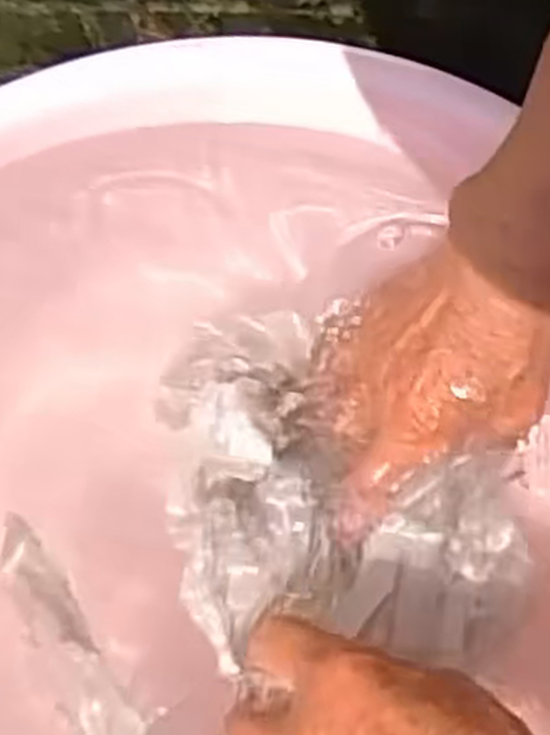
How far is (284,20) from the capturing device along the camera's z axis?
594 millimetres

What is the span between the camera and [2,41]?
25.57 inches

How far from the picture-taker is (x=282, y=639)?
40.4 centimetres

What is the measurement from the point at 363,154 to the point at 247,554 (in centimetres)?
19.5

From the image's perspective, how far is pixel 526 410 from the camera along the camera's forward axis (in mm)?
436

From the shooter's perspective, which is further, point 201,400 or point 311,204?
point 311,204

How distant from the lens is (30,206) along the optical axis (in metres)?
0.542

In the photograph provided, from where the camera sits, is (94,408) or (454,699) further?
(94,408)

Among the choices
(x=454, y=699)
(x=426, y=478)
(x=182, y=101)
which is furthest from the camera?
(x=182, y=101)

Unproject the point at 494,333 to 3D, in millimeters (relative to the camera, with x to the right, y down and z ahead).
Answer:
(85, -13, 410)

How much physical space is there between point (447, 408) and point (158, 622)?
199 millimetres

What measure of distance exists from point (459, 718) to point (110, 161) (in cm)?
31.0

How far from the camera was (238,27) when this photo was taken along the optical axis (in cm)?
60.8

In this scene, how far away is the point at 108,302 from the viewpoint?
546mm

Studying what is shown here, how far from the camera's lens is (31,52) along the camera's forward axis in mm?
657

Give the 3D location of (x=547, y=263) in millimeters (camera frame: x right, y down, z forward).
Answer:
(102, -38, 387)

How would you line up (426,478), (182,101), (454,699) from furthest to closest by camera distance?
(182,101) > (426,478) > (454,699)

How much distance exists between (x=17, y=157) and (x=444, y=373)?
235 mm

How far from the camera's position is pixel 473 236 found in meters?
0.402

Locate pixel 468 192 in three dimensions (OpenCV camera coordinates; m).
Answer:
(0.077, -0.069, 0.414)

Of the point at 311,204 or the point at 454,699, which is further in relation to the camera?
the point at 311,204

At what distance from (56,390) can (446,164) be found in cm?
21.7

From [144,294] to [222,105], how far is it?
0.107 meters
